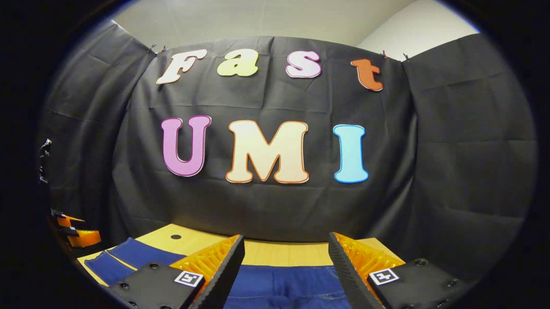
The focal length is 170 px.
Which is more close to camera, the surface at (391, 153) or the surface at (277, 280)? The surface at (277, 280), it seems.
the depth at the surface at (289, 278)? The camera is 38.5 cm from the surface at (289, 278).
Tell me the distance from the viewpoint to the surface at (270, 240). About 68.3 cm.
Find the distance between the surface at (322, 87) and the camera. It's 77.3 cm away.
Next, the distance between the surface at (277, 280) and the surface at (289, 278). Estimated: 4.2 cm.
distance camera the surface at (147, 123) 70.6 cm or so.
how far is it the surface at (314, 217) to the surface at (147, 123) ~101.4 cm
